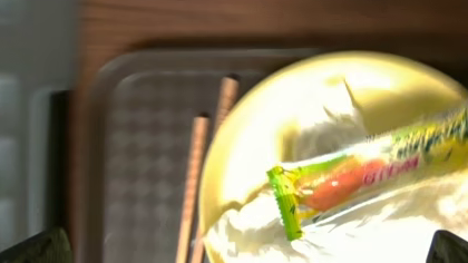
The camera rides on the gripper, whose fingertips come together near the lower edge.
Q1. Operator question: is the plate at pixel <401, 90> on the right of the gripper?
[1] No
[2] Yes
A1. [2] Yes

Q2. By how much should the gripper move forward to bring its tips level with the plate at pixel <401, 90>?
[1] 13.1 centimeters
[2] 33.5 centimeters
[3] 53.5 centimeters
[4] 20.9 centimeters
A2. [1] 13.1 centimeters

